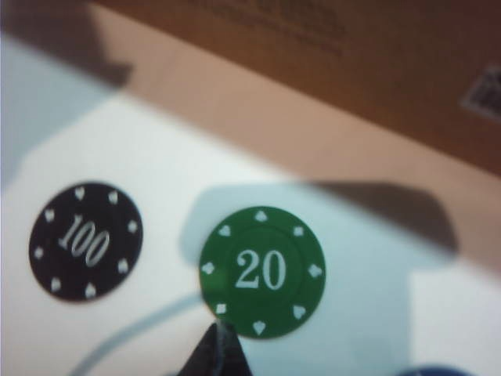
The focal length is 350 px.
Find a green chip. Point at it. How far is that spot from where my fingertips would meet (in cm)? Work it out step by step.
Where the fingertips would meet: pixel (221, 325), depth ≈ 9.6 cm
Green chip: pixel (263, 264), depth ≈ 10.9 cm
Forward = object depth - fingertip depth = 10.9 - 9.6 = 1.3 cm
Right of the fingertips ≈ 1.1 cm
Down from the fingertips ≈ -1.3 cm
Straight-line distance = √(forward² + right² + down²) = √(1.3² + 1.1² + (-1.3)²) = 2.1 cm
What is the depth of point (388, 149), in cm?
11.3
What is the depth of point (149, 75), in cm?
13.1
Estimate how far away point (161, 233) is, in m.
0.12
